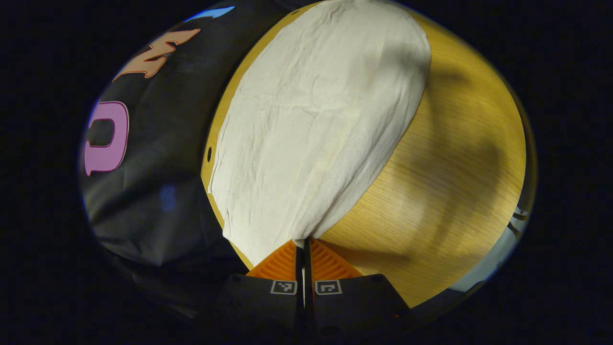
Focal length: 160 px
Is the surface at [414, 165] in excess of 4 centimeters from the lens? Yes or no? Yes
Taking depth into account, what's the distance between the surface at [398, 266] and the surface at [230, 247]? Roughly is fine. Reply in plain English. Roughly 76 centimeters in a straight line.
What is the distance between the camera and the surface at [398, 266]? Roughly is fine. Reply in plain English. The surface at [398, 266] sits about 8 centimeters away.
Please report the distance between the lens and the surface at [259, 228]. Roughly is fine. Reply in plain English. It's about 19 centimeters away.
